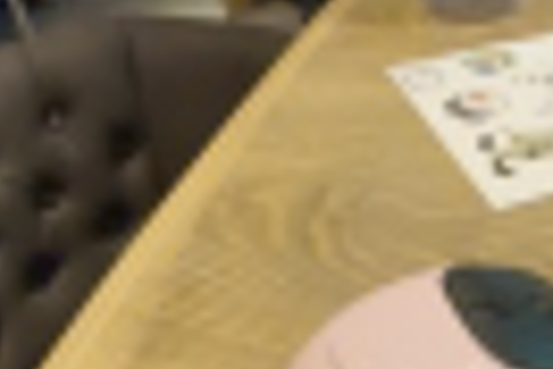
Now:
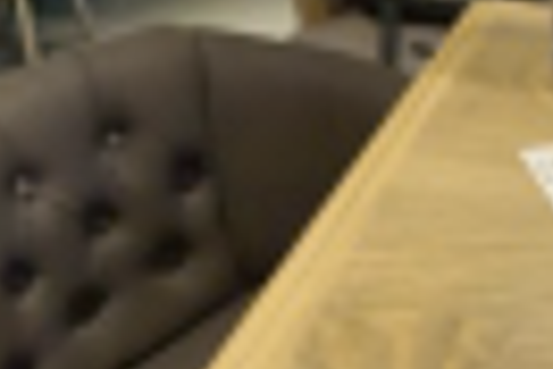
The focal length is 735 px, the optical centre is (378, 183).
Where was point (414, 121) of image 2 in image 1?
[300, 58]
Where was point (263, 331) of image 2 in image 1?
[169, 217]
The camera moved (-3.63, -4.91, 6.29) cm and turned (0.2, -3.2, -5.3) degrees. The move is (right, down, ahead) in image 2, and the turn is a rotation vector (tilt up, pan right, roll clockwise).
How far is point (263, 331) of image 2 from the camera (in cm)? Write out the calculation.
In image 1: (169, 217)
Lens distortion: too large to triangulate
Depth ~ 27.9 cm
